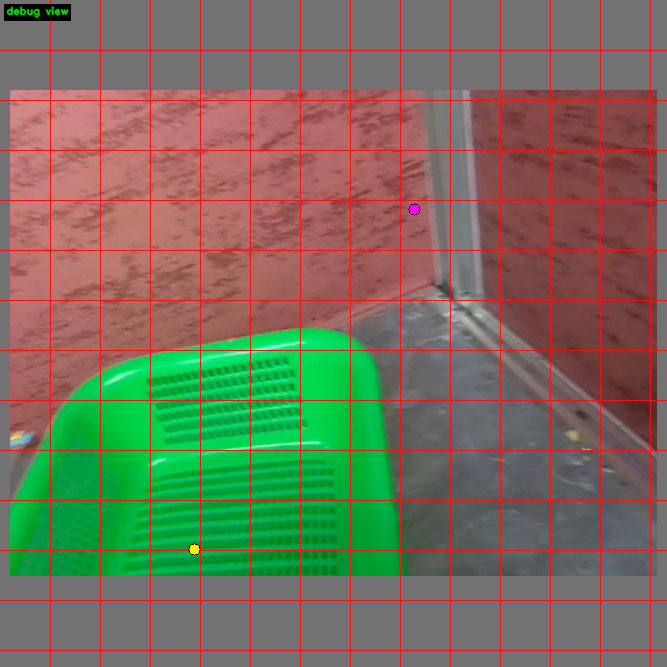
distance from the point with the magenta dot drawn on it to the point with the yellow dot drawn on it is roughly 39.7 cm
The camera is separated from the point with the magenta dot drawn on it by 62.0 cm.
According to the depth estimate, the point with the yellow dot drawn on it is 42.3 cm from the camera.
